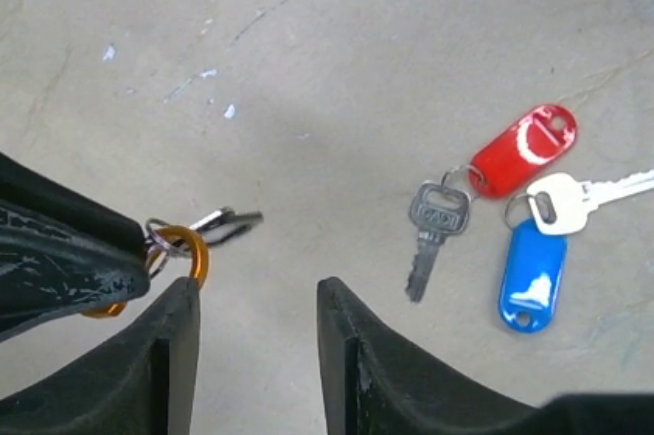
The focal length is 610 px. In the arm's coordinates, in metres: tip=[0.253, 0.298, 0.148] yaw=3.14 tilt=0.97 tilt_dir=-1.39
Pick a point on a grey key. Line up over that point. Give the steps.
Grey key: at (440, 208)
Where the gripper would land: (335, 274)
Gap right in the picture: about 0.047 m
Gap up in the picture: about 0.029 m
Picture right, in the arm's axes = (cos(yaw), sin(yaw)) = (cos(3.14), sin(3.14)) = (-1.000, 0.002)
Picture up, in the arm's axes = (-sin(yaw), cos(yaw)) = (-0.002, -1.000)
Move = gap right * picture right + gap up * picture up = 0.047 * (-1.000, 0.002) + 0.029 * (-0.002, -1.000) = (-0.047, -0.029) m
New position = tip + move = (0.253, 0.298) + (-0.047, -0.029) = (0.206, 0.269) m
Length of the move = sqrt((-0.047)^2 + (-0.029)^2) = 0.055 m
Lined up before moving (within 0.02 m)? 0.055 >= 0.02, so no
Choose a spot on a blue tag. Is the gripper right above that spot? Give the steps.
Blue tag: at (536, 257)
Where the gripper would land: (335, 274)
Gap right in the picture: about 0.085 m
Gap up in the picture: about 0.007 m
Picture right, in the arm's axes = (cos(yaw), sin(yaw)) = (cos(3.14), sin(3.14)) = (-1.000, 0.002)
Picture up, in the arm's axes = (-sin(yaw), cos(yaw)) = (-0.002, -1.000)
Move = gap right * picture right + gap up * picture up = 0.085 * (-1.000, 0.002) + 0.007 * (-0.002, -1.000) = (-0.085, -0.007) m
New position = tip + move = (0.253, 0.298) + (-0.085, -0.007) = (0.168, 0.291) m
Length of the move = sqrt((-0.085)^2 + (-0.007)^2) = 0.085 m
Lined up (within 0.02 m)? 0.085 >= 0.02, so no
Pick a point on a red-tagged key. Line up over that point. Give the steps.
Red-tagged key: at (542, 132)
Where the gripper would land: (335, 274)
Gap right in the picture: about 0.089 m
Gap up in the picture: about 0.059 m
Picture right, in the arm's axes = (cos(yaw), sin(yaw)) = (cos(3.14), sin(3.14)) = (-1.000, 0.002)
Picture up, in the arm's axes = (-sin(yaw), cos(yaw)) = (-0.002, -1.000)
Move = gap right * picture right + gap up * picture up = 0.089 * (-1.000, 0.002) + 0.059 * (-0.002, -1.000) = (-0.089, -0.059) m
New position = tip + move = (0.253, 0.298) + (-0.089, -0.059) = (0.164, 0.239) m
Length of the move = sqrt((-0.089)^2 + (-0.059)^2) = 0.107 m
Lined up before moving (within 0.02 m)? 0.107 >= 0.02, so no
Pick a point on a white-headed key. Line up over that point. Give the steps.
White-headed key: at (570, 198)
Where the gripper would land: (335, 274)
Gap right in the picture: about 0.099 m
Gap up in the picture: about 0.032 m
Picture right, in the arm's axes = (cos(yaw), sin(yaw)) = (cos(3.14), sin(3.14)) = (-1.000, 0.002)
Picture up, in the arm's axes = (-sin(yaw), cos(yaw)) = (-0.002, -1.000)
Move = gap right * picture right + gap up * picture up = 0.099 * (-1.000, 0.002) + 0.032 * (-0.002, -1.000) = (-0.099, -0.032) m
New position = tip + move = (0.253, 0.298) + (-0.099, -0.032) = (0.154, 0.266) m
Length of the move = sqrt((-0.099)^2 + (-0.032)^2) = 0.104 m
Lined up before moving (within 0.02 m)? 0.104 >= 0.02, so no
